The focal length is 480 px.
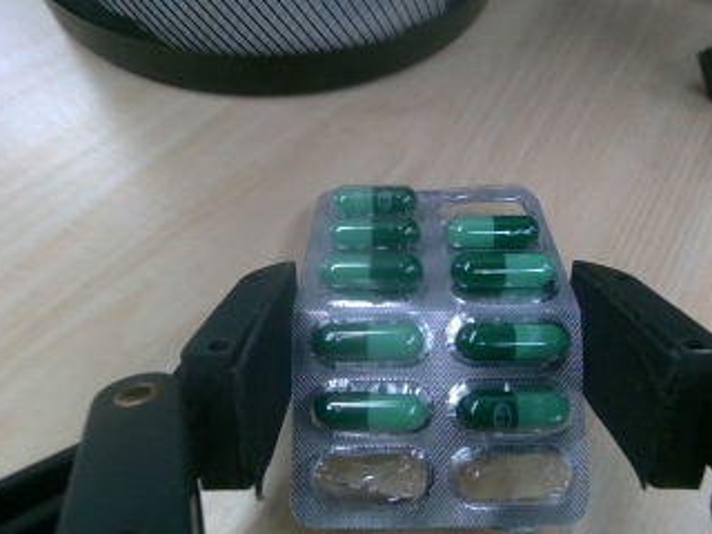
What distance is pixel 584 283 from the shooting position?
0.088 m

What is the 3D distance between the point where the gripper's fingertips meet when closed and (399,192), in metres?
0.026

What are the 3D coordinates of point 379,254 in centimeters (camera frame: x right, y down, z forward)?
(0.5, -0.2, 9.2)

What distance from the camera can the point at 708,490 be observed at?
0.334 ft

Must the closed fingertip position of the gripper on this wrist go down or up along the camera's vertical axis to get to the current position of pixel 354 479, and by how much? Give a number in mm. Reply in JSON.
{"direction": "down", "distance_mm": 29}

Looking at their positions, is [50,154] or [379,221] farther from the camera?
[50,154]

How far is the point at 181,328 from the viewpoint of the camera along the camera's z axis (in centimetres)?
12.4

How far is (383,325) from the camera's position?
0.278 feet

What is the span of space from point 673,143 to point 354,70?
11.4 centimetres

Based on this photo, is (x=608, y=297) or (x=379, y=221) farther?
(x=379, y=221)

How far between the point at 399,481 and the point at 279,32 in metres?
0.133

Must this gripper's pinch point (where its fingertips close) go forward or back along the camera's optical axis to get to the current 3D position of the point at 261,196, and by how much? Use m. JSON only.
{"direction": "forward", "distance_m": 0.033}

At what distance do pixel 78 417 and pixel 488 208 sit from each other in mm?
109

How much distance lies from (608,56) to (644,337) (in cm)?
16.0

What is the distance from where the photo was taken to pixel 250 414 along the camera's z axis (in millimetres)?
69

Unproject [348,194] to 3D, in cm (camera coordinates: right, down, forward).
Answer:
(-0.2, -1.6, 11.0)

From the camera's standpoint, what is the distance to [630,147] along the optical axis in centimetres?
15.9

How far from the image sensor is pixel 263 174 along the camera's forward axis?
150 mm

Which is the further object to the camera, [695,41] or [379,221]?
[695,41]

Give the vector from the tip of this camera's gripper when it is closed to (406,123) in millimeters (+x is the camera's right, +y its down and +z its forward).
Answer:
(0, -56, 50)

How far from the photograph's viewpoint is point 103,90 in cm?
16.8

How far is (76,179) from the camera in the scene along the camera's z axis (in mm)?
148

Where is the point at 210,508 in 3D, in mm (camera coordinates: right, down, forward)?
(-28, 46, 94)

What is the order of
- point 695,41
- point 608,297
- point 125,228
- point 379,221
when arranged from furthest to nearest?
point 695,41 → point 125,228 → point 379,221 → point 608,297

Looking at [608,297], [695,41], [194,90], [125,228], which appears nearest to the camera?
[608,297]
